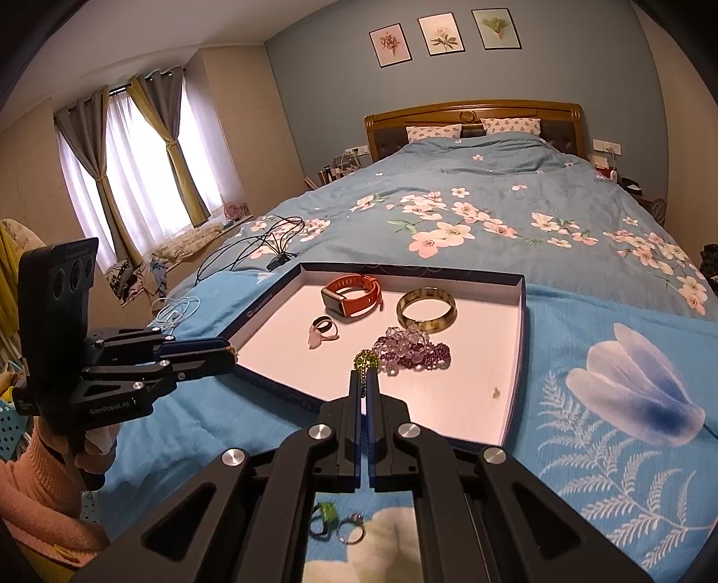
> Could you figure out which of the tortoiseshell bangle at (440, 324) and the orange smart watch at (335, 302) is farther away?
orange smart watch
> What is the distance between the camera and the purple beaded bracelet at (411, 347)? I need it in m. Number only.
0.236
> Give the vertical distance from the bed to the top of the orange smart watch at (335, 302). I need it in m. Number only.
0.024
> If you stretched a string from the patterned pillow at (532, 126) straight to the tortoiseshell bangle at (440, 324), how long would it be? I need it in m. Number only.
1.938
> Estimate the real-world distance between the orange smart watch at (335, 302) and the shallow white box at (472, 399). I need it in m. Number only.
0.179
